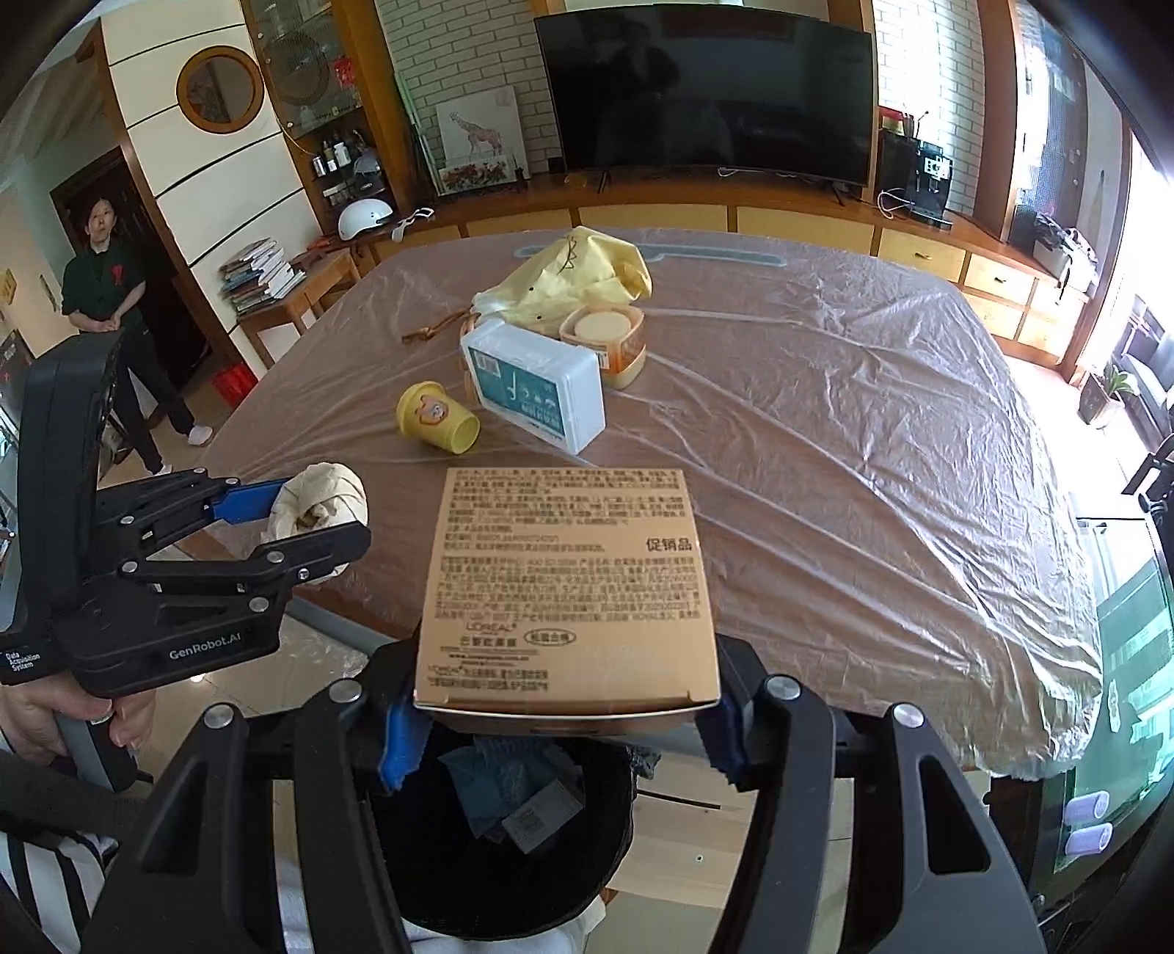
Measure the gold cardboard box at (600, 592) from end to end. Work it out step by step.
Physical size ≈ 5.7 cm
Endpoints: (425, 592), (707, 592)
Size in pixels = 707 − 425 = 282 px
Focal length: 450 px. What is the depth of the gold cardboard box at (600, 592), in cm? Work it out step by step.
Distance = focal length × physical size / size in pixels = 450 × 5.7 / 282 = 9.1 cm
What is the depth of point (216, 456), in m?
0.313
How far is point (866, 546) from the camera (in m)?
0.178
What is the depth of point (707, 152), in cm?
128.8
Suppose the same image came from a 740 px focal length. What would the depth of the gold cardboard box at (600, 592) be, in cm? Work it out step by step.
Distance = focal length × physical size / size in pixels = 740 × 5.7 / 282 = 15.0 cm
